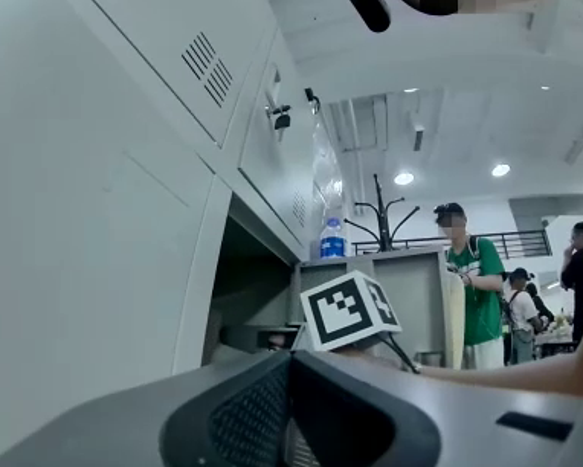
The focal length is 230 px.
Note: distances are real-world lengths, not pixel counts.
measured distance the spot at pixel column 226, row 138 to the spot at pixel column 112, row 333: 7.9 inches
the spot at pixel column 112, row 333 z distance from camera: 3.8 inches
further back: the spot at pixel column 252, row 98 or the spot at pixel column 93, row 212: the spot at pixel column 252, row 98
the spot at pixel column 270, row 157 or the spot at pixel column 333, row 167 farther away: the spot at pixel column 333, row 167
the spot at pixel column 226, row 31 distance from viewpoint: 8.9 inches
